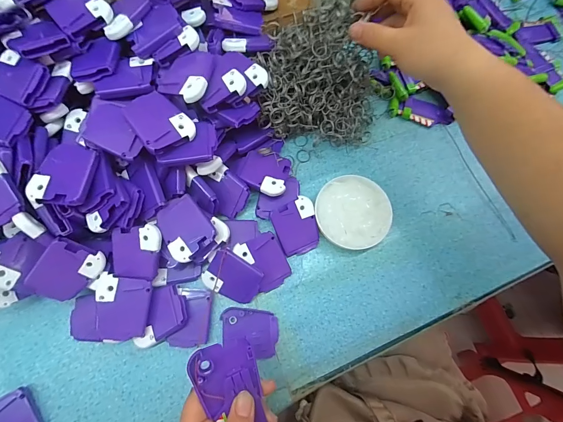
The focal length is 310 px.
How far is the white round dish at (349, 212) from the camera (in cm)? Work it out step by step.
Opposite edges: (314, 212), (393, 212)
Real size ≈ 9.6 cm
Size in pixels = 393 - 314 = 79 px
Depth = focal length * real size / size in pixels = 310 * 9.6 / 79 = 37.7 cm
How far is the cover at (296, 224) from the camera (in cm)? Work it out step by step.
Opposite edges: (288, 203), (308, 251)
Real size ≈ 6.2 cm
Size in pixels = sqrt((308 - 288)^2 + (251 - 203)^2) = 52 px
Depth = focal length * real size / size in pixels = 310 * 6.2 / 52 = 37.0 cm
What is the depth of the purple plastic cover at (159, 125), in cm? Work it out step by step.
Opposite edges: (143, 95), (176, 144)
Real size ≈ 6.0 cm
Size in pixels = sqrt((176 - 143)^2 + (144 - 95)^2) = 59 px
Depth = focal length * real size / size in pixels = 310 * 6.0 / 59 = 31.5 cm
